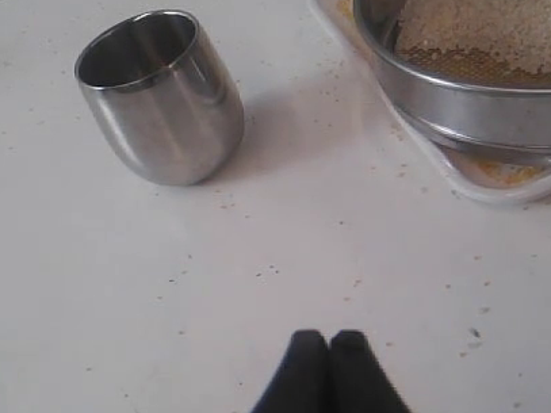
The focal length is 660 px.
In the real world, how wide is the cup?
Answer: 7.0 cm
From this vantage point, how far off is the sieve?
Answer: 28.0 cm
I want to know how far the cup is from the camera.
Answer: 31.8 cm
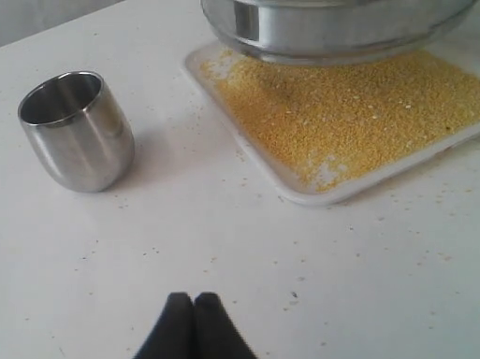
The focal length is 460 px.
From this vantage point, how far off is the cup?
Answer: 31.8 cm
I want to know how far the tray is from the camera.
Answer: 36.1 cm
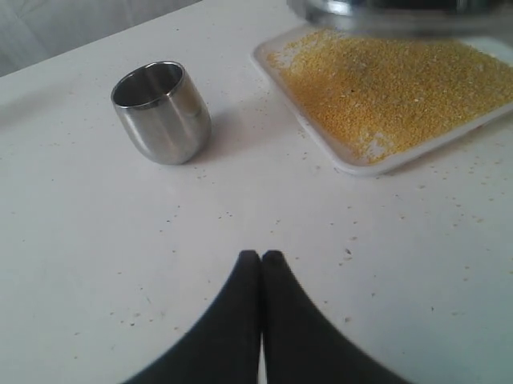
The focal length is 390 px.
From this vantage point, how far off is the tray?
Answer: 31.5 cm
I want to know how far the cup is from the camera.
Answer: 31.8 cm
